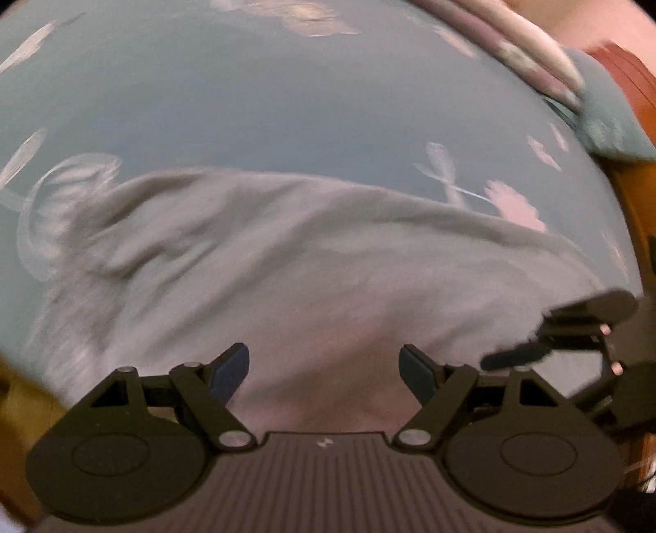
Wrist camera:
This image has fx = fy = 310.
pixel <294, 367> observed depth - 6.8 inches
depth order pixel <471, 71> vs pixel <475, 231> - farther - pixel <471, 71>
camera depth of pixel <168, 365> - 5.8 inches
